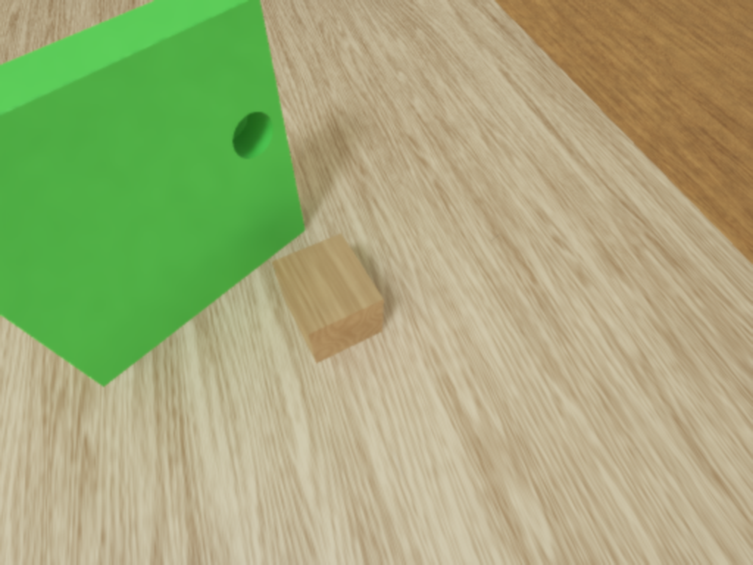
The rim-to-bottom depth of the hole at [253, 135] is 21 millimetres.
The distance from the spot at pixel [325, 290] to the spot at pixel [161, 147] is 105 millimetres.
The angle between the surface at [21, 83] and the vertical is 90°.
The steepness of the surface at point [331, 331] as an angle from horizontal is 89°.
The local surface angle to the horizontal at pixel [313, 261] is 0°.
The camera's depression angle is 57°.
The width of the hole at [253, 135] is 26 millimetres.
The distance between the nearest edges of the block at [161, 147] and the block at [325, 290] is 29 millimetres.
